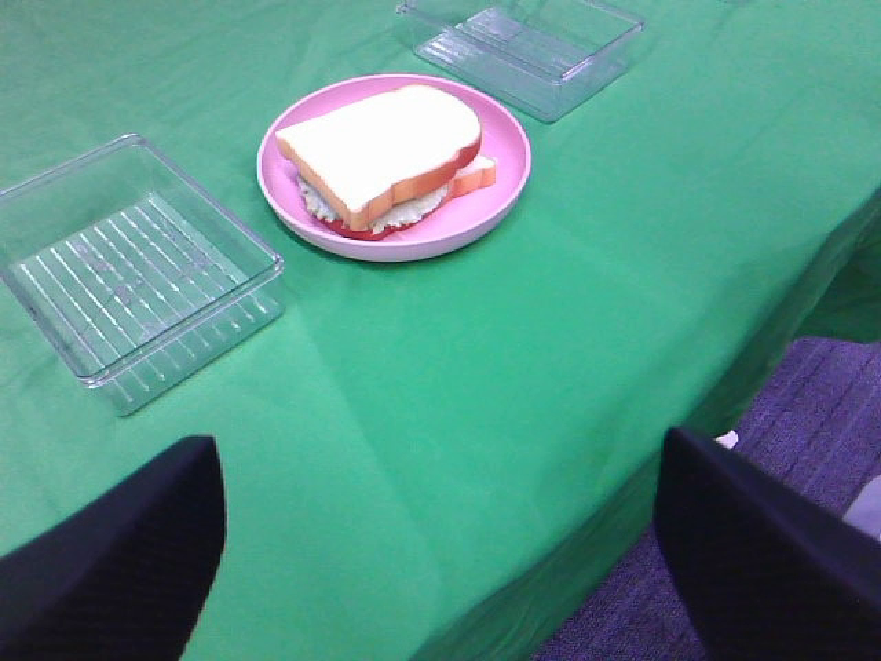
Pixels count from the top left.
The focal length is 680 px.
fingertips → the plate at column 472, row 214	0.409 m
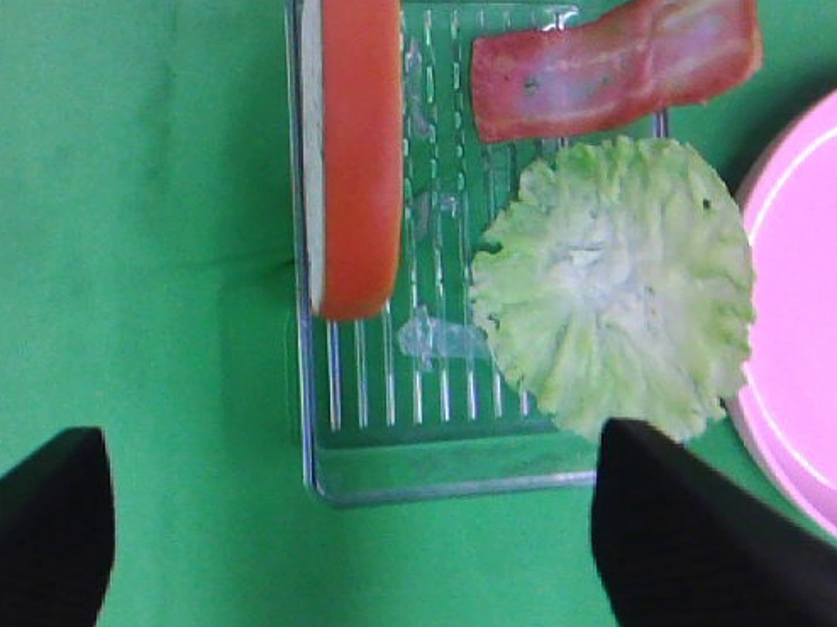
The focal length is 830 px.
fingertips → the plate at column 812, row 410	0.300 m
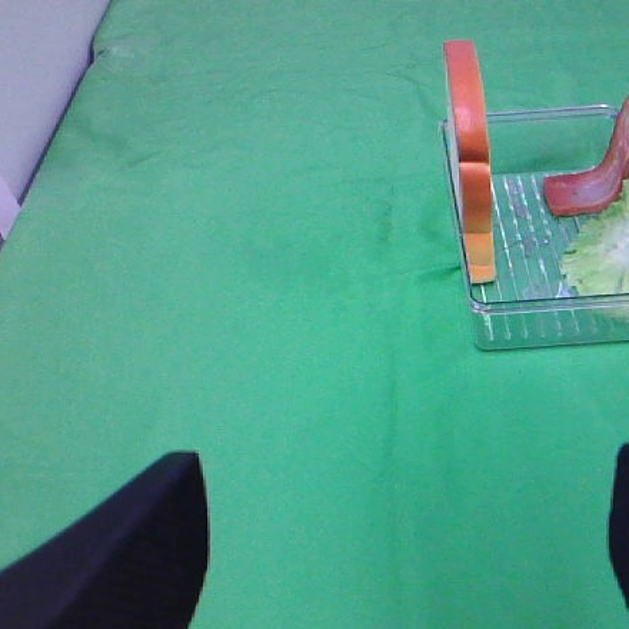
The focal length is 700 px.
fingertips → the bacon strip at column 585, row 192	0.450 m
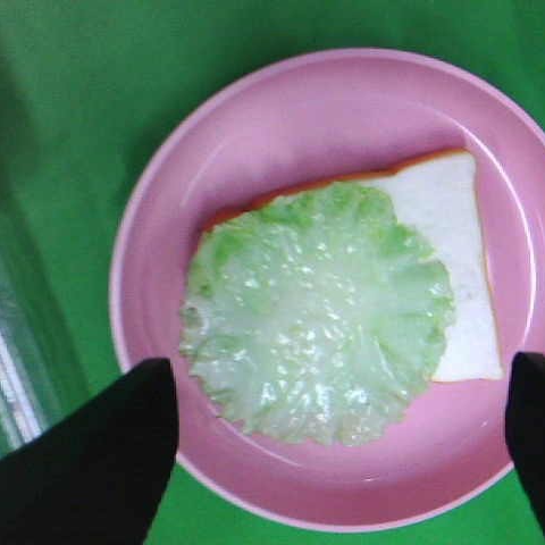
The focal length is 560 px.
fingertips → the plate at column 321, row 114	0.147 m
